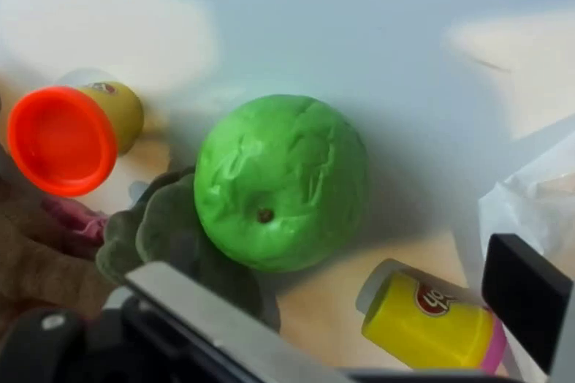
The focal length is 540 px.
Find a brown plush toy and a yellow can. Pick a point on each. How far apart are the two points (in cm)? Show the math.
Brown plush toy: at (14, 268), depth ≈ 26.4 cm
Yellow can: at (423, 327), depth ≈ 25.5 cm
Gap across the image ≈ 20.0 cm
Depth gap = 26.4 − 25.5 = 0.9 cm
Distance = √(gap across the image² + depth gap²) = √(20.0² + 0.9²) = 20.0 cm
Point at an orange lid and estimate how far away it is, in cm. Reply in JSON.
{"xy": [63, 140], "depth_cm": 24.9}
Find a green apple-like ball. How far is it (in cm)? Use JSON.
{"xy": [280, 181], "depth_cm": 21.1}
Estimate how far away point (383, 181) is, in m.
0.27
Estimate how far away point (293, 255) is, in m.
0.22
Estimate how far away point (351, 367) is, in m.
0.33
